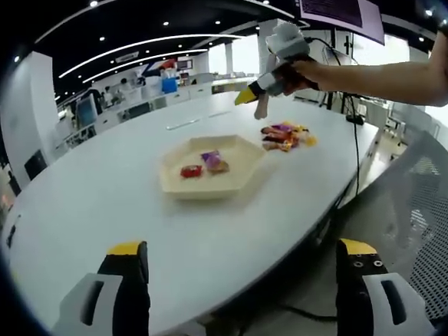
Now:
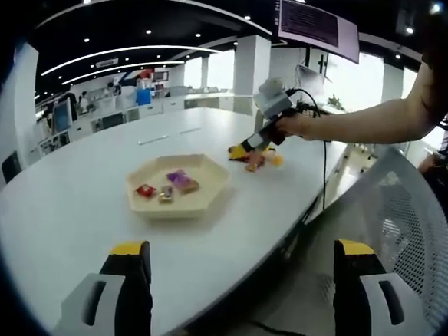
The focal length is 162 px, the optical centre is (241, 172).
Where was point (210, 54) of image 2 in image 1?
[233, 39]
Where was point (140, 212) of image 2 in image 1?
[174, 193]
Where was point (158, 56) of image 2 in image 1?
[179, 46]
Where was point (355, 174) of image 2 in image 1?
[385, 161]
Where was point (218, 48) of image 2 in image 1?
[240, 34]
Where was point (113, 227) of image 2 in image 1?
[144, 209]
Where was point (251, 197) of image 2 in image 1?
[286, 177]
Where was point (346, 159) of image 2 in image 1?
[376, 144]
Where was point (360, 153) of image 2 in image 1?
[390, 138]
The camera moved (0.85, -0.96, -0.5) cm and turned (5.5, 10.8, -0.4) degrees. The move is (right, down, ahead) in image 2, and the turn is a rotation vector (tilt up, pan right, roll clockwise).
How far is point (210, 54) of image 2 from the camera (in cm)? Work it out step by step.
Match in image 1: (233, 39)
Lens distortion: too large to triangulate
Depth ≈ 490.5 cm
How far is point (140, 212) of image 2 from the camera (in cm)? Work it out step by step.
Match in image 1: (174, 193)
Lens distortion: too large to triangulate
Depth ≈ 20.9 cm
